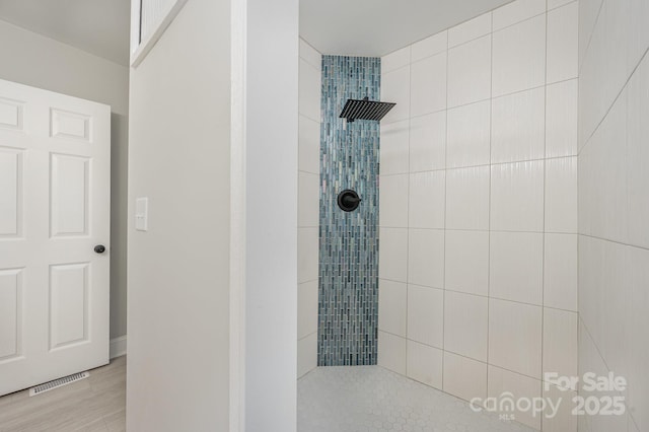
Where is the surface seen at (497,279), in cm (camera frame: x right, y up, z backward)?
(91, -33, -155)

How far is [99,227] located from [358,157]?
193 centimetres

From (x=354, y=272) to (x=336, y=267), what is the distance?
0.13 metres

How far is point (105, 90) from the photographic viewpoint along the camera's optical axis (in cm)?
231

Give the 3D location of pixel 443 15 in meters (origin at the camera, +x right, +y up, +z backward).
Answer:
(0.65, 1.10, -1.62)

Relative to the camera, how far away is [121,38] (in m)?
2.01

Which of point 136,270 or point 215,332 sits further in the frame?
point 136,270

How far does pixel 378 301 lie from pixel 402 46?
1.69 meters

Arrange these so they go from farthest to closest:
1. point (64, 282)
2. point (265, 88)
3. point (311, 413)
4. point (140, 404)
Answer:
point (64, 282)
point (311, 413)
point (140, 404)
point (265, 88)

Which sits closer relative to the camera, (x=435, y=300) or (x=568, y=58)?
(x=568, y=58)

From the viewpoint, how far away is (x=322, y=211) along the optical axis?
1972 mm

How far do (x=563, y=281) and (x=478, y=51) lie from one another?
1.27m

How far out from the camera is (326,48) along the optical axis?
1.90 meters

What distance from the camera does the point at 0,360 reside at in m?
1.74

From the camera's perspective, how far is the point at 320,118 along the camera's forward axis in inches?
77.6

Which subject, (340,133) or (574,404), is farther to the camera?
(340,133)

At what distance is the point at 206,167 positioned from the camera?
29.5 inches

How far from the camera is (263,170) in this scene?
0.63 metres

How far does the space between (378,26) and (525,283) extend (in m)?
1.61

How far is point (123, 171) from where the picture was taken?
2.39 metres

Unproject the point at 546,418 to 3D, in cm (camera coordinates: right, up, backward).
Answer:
(107, -97, -142)

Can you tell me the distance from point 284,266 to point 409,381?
1.58m

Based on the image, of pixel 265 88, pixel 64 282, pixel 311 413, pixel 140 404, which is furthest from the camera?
pixel 64 282
